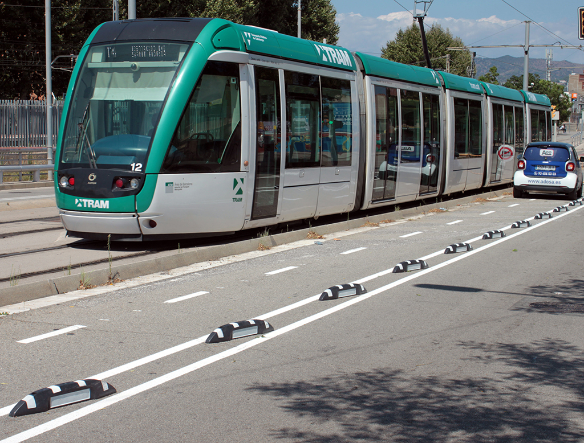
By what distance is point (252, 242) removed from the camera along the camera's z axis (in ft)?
37.1

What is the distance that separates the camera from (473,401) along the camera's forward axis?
4.62 meters

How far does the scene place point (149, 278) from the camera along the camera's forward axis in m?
8.92

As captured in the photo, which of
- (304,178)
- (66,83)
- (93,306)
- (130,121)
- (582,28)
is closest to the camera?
(93,306)

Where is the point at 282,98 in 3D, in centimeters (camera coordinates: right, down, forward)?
(-17, -210, 1166)

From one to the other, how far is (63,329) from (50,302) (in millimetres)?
1248

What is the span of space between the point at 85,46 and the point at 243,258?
4.09m

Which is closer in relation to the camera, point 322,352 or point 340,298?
point 322,352

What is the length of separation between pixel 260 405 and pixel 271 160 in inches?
288

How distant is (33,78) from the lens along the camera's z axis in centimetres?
4003

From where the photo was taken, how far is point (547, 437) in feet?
13.4

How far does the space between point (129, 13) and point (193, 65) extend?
8498mm

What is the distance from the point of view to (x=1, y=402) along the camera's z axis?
4.48m

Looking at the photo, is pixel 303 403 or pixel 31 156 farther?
pixel 31 156

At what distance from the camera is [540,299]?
25.7 ft

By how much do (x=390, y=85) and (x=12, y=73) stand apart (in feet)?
98.9

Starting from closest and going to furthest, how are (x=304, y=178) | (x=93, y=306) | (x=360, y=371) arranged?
(x=360, y=371), (x=93, y=306), (x=304, y=178)

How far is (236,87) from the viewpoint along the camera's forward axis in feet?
34.9

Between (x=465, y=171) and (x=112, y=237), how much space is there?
1367 cm

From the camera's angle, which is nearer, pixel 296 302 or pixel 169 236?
pixel 296 302

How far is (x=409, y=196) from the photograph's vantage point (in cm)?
1738

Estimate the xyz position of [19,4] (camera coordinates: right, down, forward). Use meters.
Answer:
(-14.69, -11.71, 36.97)

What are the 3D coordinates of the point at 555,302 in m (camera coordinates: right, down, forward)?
(2.97, 0.91, 7.71)
